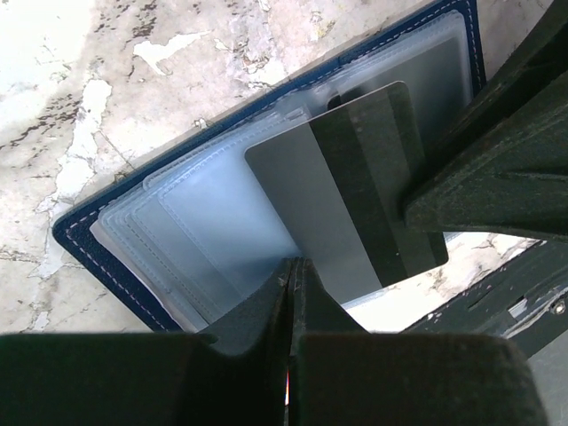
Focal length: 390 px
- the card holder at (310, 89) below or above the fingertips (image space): Above.
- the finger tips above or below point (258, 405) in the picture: Above.
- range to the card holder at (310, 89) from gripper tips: 7 centimetres.
